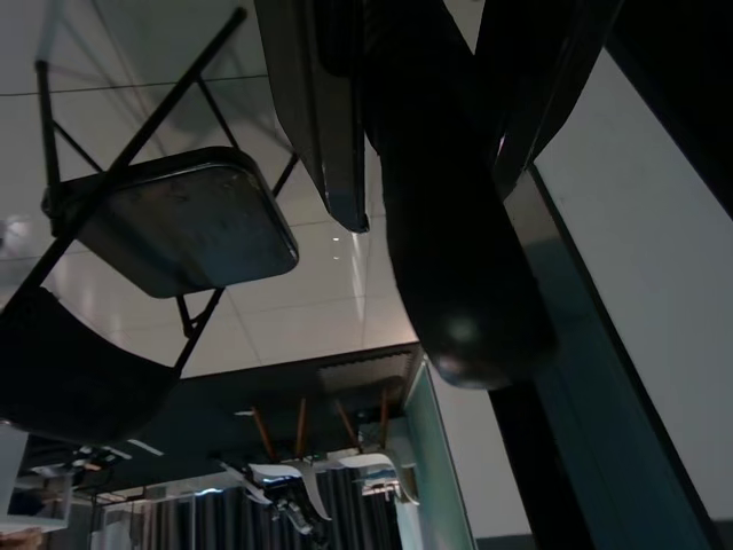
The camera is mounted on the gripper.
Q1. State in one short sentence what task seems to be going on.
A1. No clear task can be made out, as the gripper isn't plainly handling anything.

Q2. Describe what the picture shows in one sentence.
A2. A dim, upside-down view of a room with a dark folding chair on a shiny tiled floor, white chairs with wooden legs and dark curtains in the background, and dark gripper parts close to the camera.

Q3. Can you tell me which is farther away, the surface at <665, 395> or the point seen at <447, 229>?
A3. surface at <665, 395>

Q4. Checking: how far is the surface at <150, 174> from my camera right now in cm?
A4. 73.4

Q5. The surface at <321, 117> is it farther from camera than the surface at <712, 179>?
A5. no

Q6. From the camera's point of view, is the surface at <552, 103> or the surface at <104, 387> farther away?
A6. surface at <104, 387>

